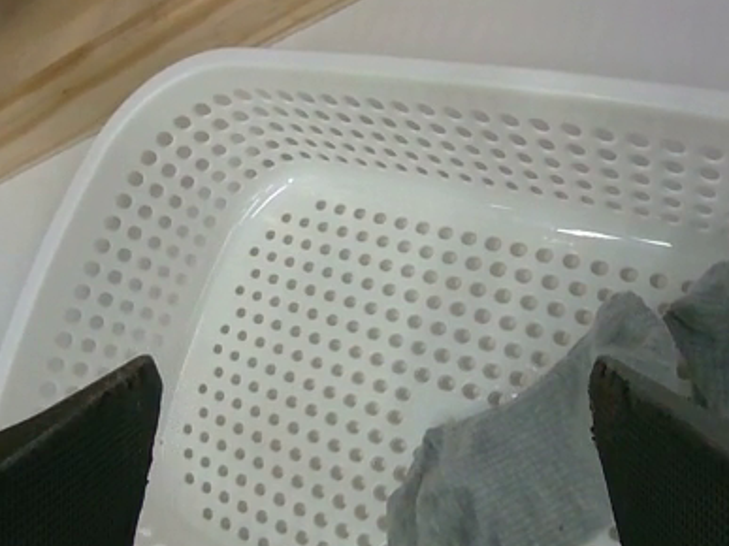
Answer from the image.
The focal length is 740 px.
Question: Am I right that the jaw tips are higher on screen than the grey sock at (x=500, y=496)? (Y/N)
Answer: Y.

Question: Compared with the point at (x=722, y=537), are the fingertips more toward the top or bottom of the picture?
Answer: Top.

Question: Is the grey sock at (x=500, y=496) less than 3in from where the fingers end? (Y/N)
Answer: N.

